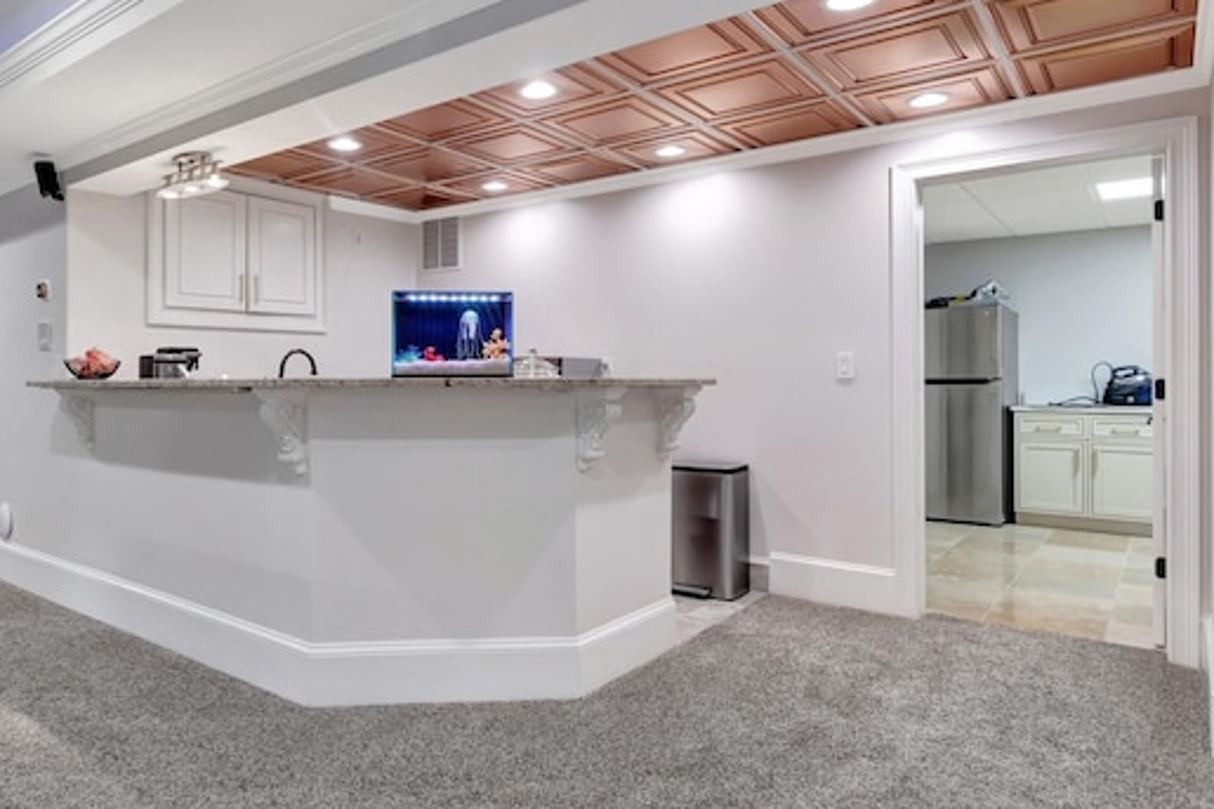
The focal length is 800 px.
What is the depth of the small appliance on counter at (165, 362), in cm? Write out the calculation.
Edge pixels: (139, 362), (199, 362)
True size ≈ 27.7 cm
Size in pixels = 199 - 139 = 60 px
Depth = focal length * true size / size in pixels = 800 * 27.7 / 60 = 369.3 cm
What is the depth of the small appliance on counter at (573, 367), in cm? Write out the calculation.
Edge pixels: (548, 362), (607, 363)
True size ≈ 31.3 cm
Size in pixels = sqrt((607 - 548)^2 + (363 - 362)^2) = 59 px
Depth = focal length * true size / size in pixels = 800 * 31.3 / 59 = 424.4 cm
